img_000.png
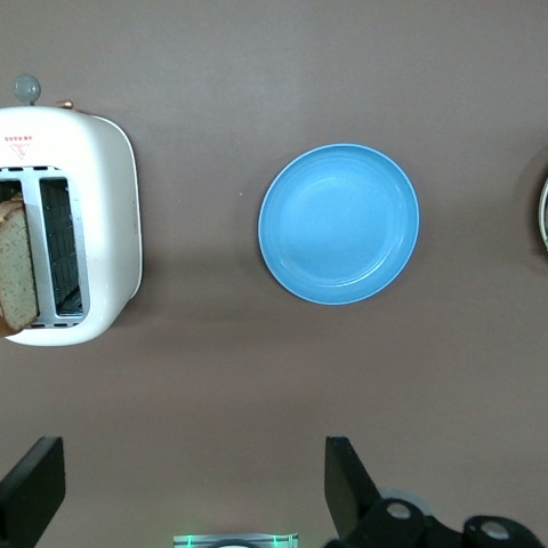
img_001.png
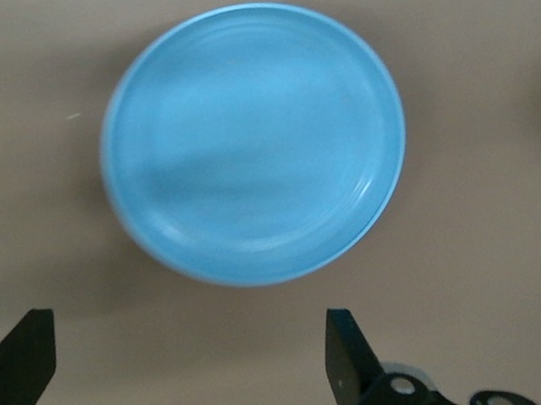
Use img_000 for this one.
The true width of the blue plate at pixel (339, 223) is 0.198 metres.
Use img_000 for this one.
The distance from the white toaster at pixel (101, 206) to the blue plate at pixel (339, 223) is 0.302 metres.
